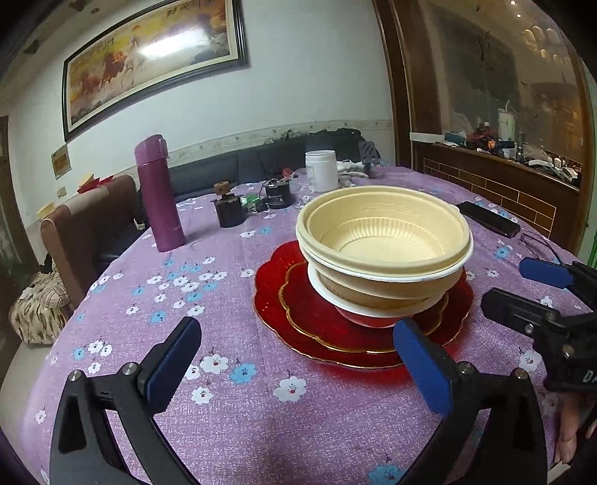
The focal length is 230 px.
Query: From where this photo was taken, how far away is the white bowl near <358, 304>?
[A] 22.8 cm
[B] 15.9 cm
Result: [B]
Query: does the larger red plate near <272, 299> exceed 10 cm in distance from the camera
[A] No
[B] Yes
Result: [B]
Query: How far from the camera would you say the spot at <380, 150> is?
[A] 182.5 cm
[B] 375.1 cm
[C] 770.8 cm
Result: [A]
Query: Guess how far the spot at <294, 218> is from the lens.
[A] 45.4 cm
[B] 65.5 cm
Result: [A]
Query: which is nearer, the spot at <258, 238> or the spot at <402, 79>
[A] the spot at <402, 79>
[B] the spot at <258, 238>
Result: [B]
